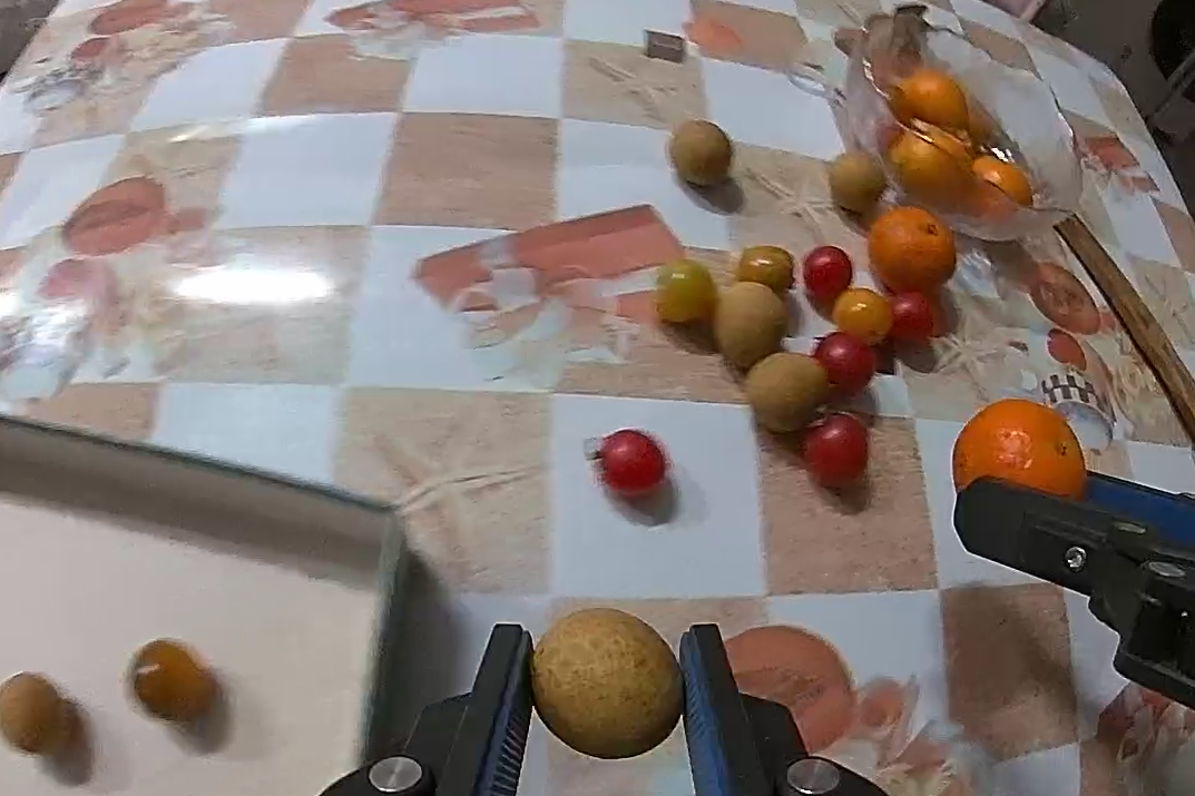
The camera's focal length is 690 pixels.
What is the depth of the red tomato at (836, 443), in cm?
21.2
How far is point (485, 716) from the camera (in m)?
0.09
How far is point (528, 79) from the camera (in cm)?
26.3
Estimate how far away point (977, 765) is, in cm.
19.4
